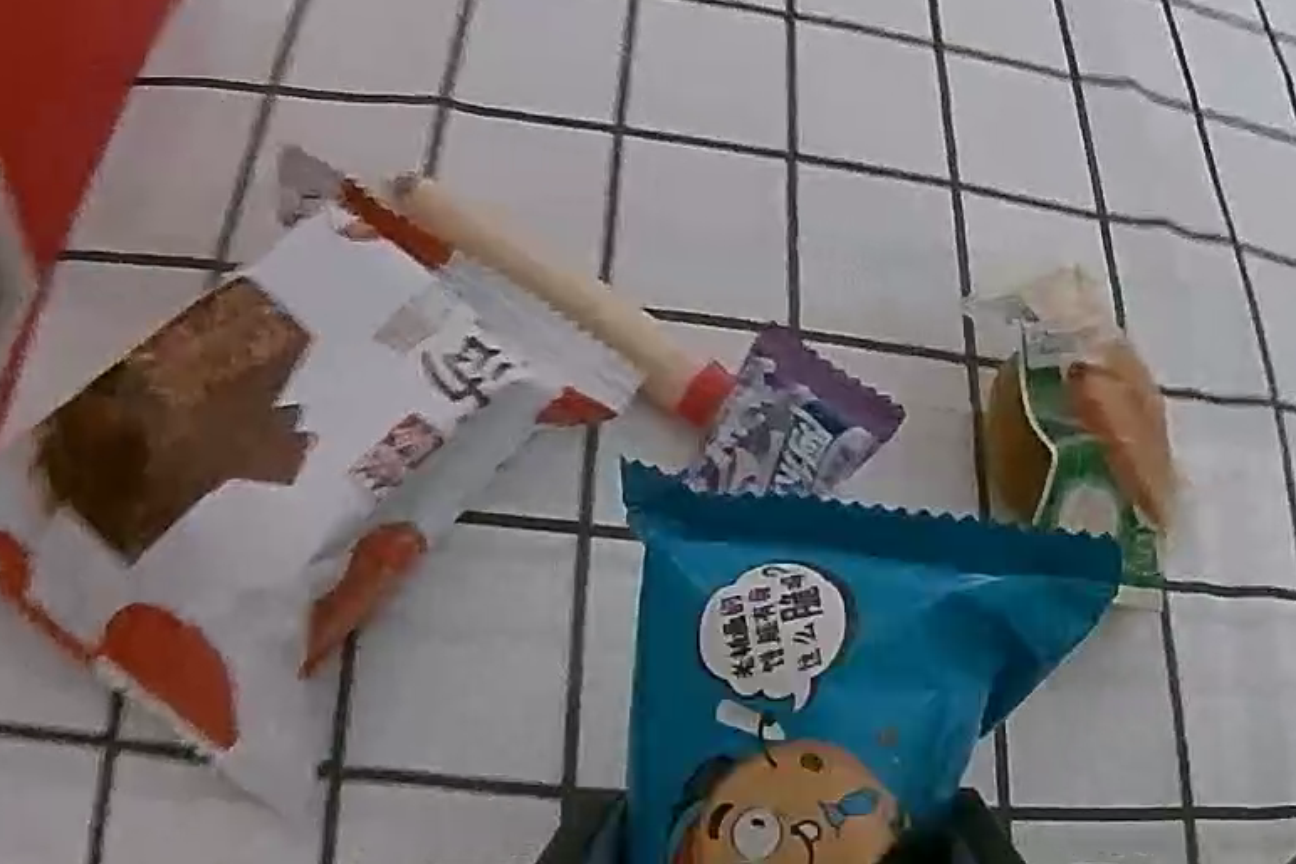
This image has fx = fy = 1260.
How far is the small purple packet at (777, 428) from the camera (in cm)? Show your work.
Actual size ≈ 2.6 cm
Edge pixels: (724, 399), (857, 474)
Size in the image = √((857 − 724)² + (474 − 399)²) = 153 px
Distance from the camera = focal length × actual size / size in the image = 1260 × 2.6 / 153 = 21.4 cm
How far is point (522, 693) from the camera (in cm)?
20.1
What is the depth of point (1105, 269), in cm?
27.5
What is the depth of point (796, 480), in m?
0.214
